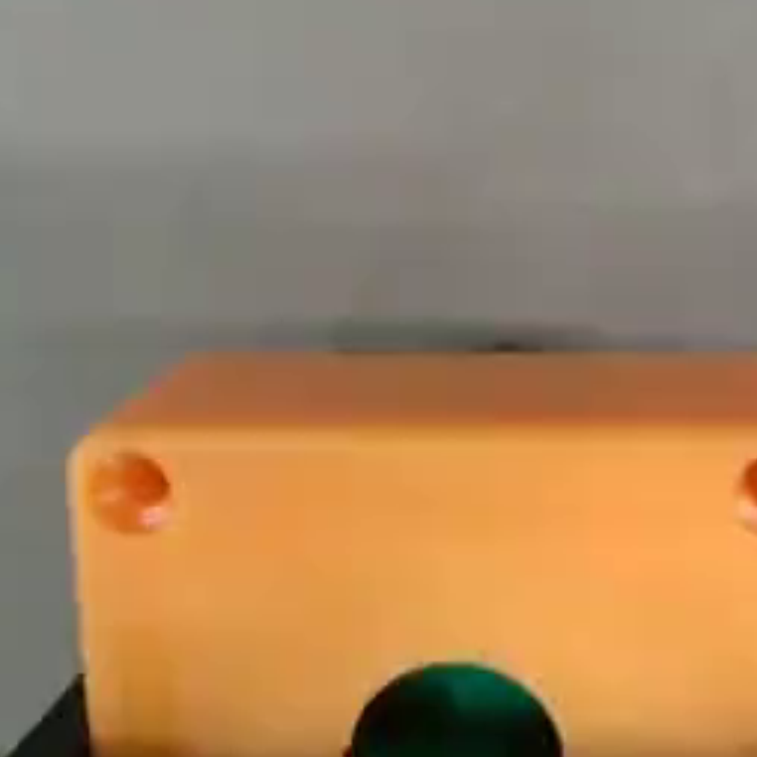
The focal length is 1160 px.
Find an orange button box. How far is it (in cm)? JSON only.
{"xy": [454, 597], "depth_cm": 11.9}
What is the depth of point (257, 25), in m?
0.197
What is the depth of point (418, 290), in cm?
20.4
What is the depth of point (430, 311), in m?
0.204
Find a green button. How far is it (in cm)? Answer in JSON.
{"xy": [460, 749], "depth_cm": 12.2}
